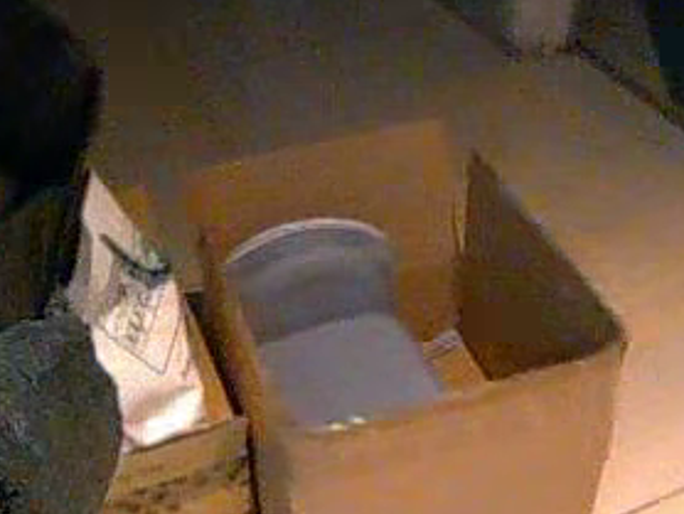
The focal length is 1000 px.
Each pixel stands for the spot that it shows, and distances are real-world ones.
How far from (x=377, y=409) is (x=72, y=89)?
40.3 centimetres

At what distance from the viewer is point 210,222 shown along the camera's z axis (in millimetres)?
961

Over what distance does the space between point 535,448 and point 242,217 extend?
1.172 feet

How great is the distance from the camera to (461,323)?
1.095 metres

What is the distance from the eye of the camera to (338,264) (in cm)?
95.5

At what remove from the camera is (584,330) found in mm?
863

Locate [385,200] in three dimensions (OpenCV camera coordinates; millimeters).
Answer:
(44, -57, 1016)

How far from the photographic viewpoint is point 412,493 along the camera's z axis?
814mm

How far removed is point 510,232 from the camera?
953 mm

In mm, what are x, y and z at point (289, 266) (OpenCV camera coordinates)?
(-50, 10, 940)

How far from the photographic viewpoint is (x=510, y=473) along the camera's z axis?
0.838 metres

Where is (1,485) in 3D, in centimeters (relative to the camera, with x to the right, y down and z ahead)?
(-2.6, 1.7, 7.5)

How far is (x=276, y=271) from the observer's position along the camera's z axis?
36.88 inches

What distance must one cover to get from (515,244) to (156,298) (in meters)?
0.340

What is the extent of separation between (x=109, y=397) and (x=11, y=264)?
1.726 ft

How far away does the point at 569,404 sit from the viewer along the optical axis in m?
0.810
